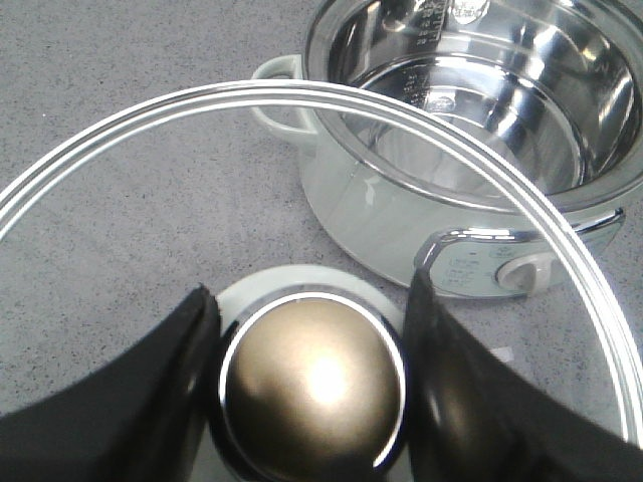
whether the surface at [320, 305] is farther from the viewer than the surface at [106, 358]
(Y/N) N
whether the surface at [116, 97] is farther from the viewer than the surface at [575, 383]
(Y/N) Y
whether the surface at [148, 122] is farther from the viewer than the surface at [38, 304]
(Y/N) N
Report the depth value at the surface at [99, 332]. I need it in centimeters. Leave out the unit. 36.2
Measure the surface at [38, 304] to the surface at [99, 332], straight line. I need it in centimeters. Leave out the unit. 5.6
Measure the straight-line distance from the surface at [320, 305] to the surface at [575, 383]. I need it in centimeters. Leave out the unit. 31.1
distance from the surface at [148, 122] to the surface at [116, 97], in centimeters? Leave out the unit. 36.6
